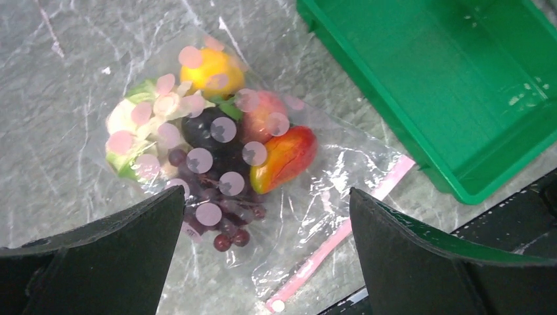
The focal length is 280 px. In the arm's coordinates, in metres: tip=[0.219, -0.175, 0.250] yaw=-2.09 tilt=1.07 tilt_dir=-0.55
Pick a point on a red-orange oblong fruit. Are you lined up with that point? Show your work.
Red-orange oblong fruit: at (293, 147)
Where the gripper would land if it went straight down: (262, 202)
Gap right in the image ≈ 0.033 m
Gap up in the image ≈ 0.061 m
Image right, in the arm's axes = (cos(yaw), sin(yaw)) = (cos(-2.09), sin(-2.09)) = (-0.496, -0.868)
Image up, in the arm's axes = (-sin(yaw), cos(yaw)) = (0.868, -0.496)
Move = gap right * image right + gap up * image up = 0.033 * (-0.496, -0.868) + 0.061 * (0.868, -0.496) = (0.037, -0.059) m
Target = tip + move = (0.219, -0.175) + (0.037, -0.059) = (0.256, -0.234) m
Length of the move = sqrt(0.037^2 + (-0.059)^2) = 0.070 m
Lined up (within 0.02 m)? 0.070 >= 0.02, so no
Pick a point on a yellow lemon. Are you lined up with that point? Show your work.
Yellow lemon: at (217, 78)
Where the gripper would land if it went straight down: (262, 202)
Gap right in the image ≈ -0.052 m
Gap up in the image ≈ 0.131 m
Image right, in the arm's axes = (cos(yaw), sin(yaw)) = (cos(-2.09), sin(-2.09)) = (-0.496, -0.868)
Image up, in the arm's axes = (-sin(yaw), cos(yaw)) = (0.868, -0.496)
Move = gap right * image right + gap up * image up = -0.052 * (-0.496, -0.868) + 0.131 * (0.868, -0.496) = (0.140, -0.020) m
Target = tip + move = (0.219, -0.175) + (0.140, -0.020) = (0.359, -0.195) m
Length of the move = sqrt(0.140^2 + (-0.020)^2) = 0.141 m
Lined up (within 0.02 m)? 0.141 >= 0.02, so no
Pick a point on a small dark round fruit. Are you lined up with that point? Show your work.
Small dark round fruit: at (221, 243)
Where the gripper would land if it went straight down: (262, 202)
Gap right in the image ≈ -0.044 m
Gap up in the image ≈ -0.046 m
Image right, in the arm's axes = (cos(yaw), sin(yaw)) = (cos(-2.09), sin(-2.09)) = (-0.496, -0.868)
Image up, in the arm's axes = (-sin(yaw), cos(yaw)) = (0.868, -0.496)
Move = gap right * image right + gap up * image up = -0.044 * (-0.496, -0.868) + (-0.046) * (0.868, -0.496) = (-0.018, 0.061) m
Target = tip + move = (0.219, -0.175) + (-0.018, 0.061) = (0.201, -0.114) m
Length of the move = sqrt((-0.018)^2 + 0.061^2) = 0.064 m
Lined up (within 0.02 m)? 0.064 >= 0.02, so no
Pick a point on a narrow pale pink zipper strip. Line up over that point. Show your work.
Narrow pale pink zipper strip: at (275, 302)
Where the gripper would land if it went straight down: (262, 202)
Gap right in the image ≈ 0.020 m
Gap up in the image ≈ -0.128 m
Image right, in the arm's axes = (cos(yaw), sin(yaw)) = (cos(-2.09), sin(-2.09)) = (-0.496, -0.868)
Image up, in the arm's axes = (-sin(yaw), cos(yaw)) = (0.868, -0.496)
Move = gap right * image right + gap up * image up = 0.020 * (-0.496, -0.868) + (-0.128) * (0.868, -0.496) = (-0.121, 0.046) m
Target = tip + move = (0.219, -0.175) + (-0.121, 0.046) = (0.098, -0.129) m
Length of the move = sqrt((-0.121)^2 + 0.046^2) = 0.129 m
Lined up before the move (within 0.02 m)? 0.129 >= 0.02, so no
